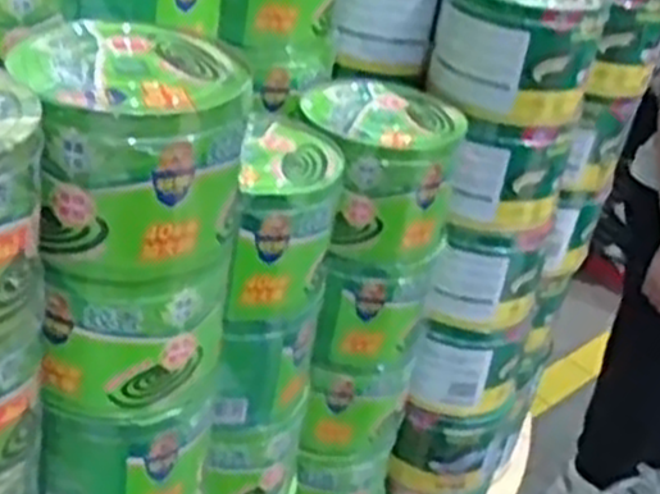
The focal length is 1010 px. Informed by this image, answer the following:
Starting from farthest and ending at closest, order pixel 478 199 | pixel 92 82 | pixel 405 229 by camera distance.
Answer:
pixel 478 199, pixel 405 229, pixel 92 82

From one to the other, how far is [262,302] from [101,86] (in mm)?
241

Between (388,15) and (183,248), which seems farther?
(388,15)

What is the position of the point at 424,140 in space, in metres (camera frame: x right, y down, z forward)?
(0.075, -0.085, 0.801)

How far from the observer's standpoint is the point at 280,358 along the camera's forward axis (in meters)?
0.762

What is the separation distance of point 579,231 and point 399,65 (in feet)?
0.977

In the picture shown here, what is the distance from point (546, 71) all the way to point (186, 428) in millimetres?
413

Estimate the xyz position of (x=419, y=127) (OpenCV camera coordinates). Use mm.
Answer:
(72, -97, 817)

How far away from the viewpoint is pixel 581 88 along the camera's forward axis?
864 mm

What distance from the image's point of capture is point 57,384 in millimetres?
592

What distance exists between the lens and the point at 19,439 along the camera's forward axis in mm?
544

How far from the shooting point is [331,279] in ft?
2.686

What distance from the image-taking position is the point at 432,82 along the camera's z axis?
0.889 metres

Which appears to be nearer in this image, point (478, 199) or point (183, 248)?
point (183, 248)

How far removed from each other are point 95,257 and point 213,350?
12.3 cm

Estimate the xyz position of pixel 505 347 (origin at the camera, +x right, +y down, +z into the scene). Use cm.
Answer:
(17.1, 9.8, 99.3)

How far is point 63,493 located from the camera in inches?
25.40

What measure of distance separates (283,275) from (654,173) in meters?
1.279

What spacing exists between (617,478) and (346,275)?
1808mm

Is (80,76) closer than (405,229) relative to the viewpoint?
Yes

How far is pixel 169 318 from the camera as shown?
1.915ft

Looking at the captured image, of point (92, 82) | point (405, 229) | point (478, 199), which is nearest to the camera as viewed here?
point (92, 82)

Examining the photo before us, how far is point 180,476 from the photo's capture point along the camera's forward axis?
67.4cm
